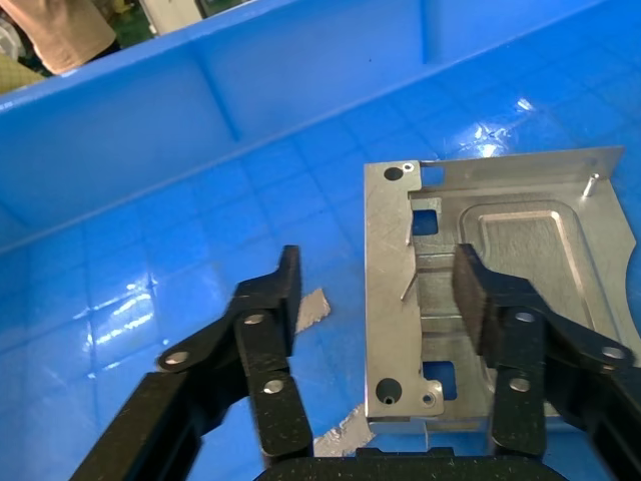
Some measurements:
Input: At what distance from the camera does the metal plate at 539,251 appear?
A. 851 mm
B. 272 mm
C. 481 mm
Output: B
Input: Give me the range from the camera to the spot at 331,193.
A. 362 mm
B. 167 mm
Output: A
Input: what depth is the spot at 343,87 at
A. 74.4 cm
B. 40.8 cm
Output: B
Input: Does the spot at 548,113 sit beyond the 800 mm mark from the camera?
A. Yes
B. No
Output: B
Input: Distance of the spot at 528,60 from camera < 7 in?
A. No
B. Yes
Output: A
